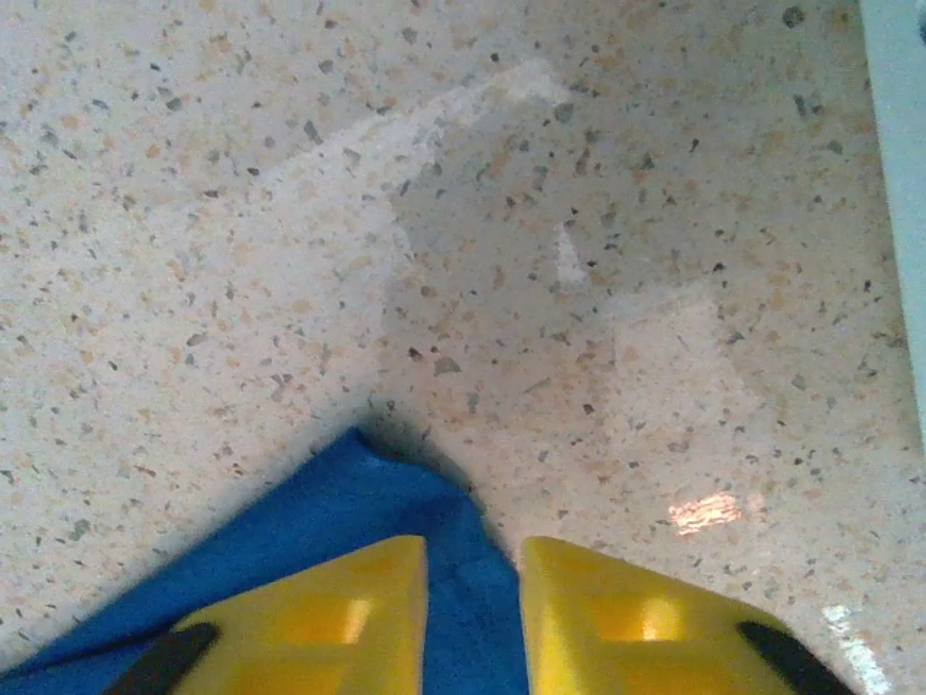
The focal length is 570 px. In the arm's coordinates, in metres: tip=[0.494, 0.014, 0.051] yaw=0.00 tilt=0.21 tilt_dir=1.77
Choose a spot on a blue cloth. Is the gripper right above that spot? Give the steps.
Blue cloth: at (352, 498)
Where the gripper would land: (479, 467)
Error right in the picture ≈ -0.029 m
Error up in the picture ≈ -0.007 m
Picture right, in the arm's axes = (cos(yaw), sin(yaw)) = (cos(0.00), sin(0.00)) = (1.000, 0.000)
Picture up, in the arm's axes = (-sin(yaw), cos(yaw)) = (0.000, 1.000)
Move = error right × picture right + error up × picture up = -0.029 × (1.000, 0.000) + (-0.007) × (0.000, 1.000) = (-0.029, -0.007) m
New position = tip + move = (0.494, 0.014) + (-0.029, -0.007) = (0.465, 0.007) m
Distance to move = √((-0.029)² + (-0.007)²) = 0.030 m
Lined up (within 0.02 m)? 0.030 ≥ 0.02, so no
